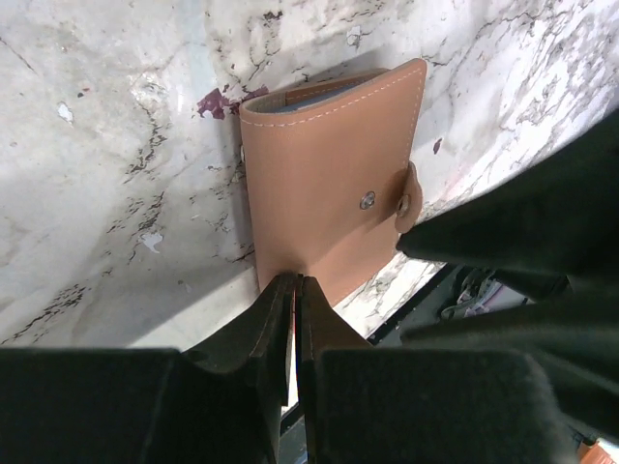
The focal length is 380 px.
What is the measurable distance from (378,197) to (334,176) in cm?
3.8

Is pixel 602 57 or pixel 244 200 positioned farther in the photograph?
pixel 602 57

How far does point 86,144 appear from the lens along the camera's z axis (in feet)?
0.31

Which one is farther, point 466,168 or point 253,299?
point 466,168

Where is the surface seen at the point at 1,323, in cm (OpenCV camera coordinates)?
(-8.2, 2.3, 9.9)

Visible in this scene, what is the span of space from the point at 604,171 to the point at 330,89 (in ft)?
0.32

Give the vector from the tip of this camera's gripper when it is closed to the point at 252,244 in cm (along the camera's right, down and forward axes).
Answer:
(-1.7, -1.6, 0.3)

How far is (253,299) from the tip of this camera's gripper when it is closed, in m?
0.03

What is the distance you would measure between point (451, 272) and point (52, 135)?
1.147 feet

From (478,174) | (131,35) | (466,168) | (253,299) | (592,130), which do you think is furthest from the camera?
(478,174)

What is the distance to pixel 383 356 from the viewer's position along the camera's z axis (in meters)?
0.03

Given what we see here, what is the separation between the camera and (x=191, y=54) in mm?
101

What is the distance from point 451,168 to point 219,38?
0.19 meters

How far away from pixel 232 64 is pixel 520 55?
22.3cm

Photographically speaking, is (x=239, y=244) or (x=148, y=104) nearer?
(x=148, y=104)

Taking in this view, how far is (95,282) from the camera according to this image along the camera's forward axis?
11.2 centimetres

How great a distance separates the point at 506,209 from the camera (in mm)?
141

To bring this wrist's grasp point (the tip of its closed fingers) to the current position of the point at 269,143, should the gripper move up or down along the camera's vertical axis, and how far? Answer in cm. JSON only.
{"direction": "up", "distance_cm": 4.7}

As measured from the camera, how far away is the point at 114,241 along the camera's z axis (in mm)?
110

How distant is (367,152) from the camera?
0.14 metres

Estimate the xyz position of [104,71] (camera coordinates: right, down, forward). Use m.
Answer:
(-0.049, -0.039, 0.089)

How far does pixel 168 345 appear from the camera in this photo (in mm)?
146

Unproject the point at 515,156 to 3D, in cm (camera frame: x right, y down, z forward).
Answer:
(18.2, -7.3, 33.8)

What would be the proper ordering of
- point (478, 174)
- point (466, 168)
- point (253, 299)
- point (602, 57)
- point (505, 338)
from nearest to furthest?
point (505, 338), point (253, 299), point (466, 168), point (478, 174), point (602, 57)

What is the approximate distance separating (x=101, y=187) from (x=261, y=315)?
55 millimetres

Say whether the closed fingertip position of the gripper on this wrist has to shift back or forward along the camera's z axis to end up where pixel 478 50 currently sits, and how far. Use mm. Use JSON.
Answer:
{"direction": "forward", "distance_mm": 57}

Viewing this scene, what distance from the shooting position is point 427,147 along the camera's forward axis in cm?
21.6
